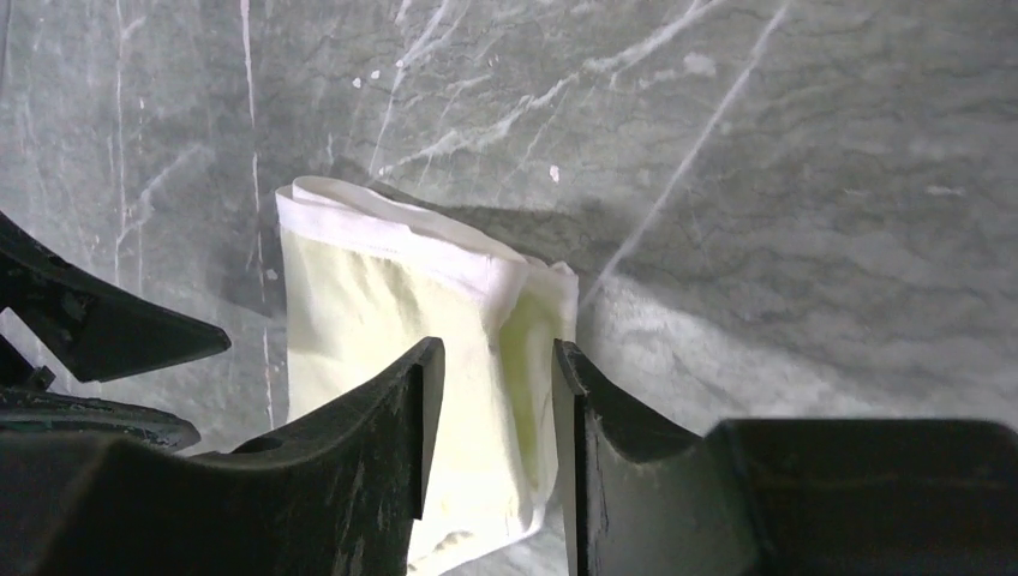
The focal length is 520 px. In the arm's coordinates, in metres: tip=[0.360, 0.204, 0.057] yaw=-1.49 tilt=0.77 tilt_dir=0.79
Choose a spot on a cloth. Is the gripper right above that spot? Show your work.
Cloth: at (401, 276)
Spot straight below the gripper: (568, 306)
Offset right in the image ≈ -0.069 m
Offset up in the image ≈ 0.003 m
Image right, in the arm's axes = (cos(yaw), sin(yaw)) = (cos(-1.49), sin(-1.49)) = (0.081, -0.997)
Image up, in the arm's axes = (-sin(yaw), cos(yaw)) = (0.997, 0.081)
Move = offset right × image right + offset up × image up = -0.069 × (0.081, -0.997) + 0.003 × (0.997, 0.081) = (-0.003, 0.069) m
Goal = tip + move = (0.360, 0.204) + (-0.003, 0.069) = (0.357, 0.273) m
Distance to move = √((-0.003)² + 0.069²) = 0.069 m
Lined up (within 0.02 m)? 0.069 ≥ 0.02, so no
